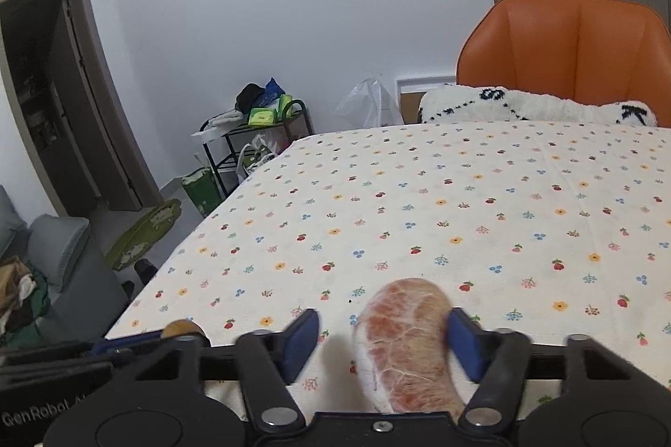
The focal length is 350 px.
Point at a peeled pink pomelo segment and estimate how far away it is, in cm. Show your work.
Location: (402, 326)
Edge pixels: (357, 358), (446, 347)
Size in the image = √((446 − 357)² + (358 − 347)²) = 90 px
Actual size ≈ 3.3 cm
Distance from the camera = focal length × actual size ÷ size in the image = 350 × 3.3 ÷ 90 = 12.8 cm
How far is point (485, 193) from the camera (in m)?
0.259
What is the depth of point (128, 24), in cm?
158.8
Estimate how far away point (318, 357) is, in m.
0.168
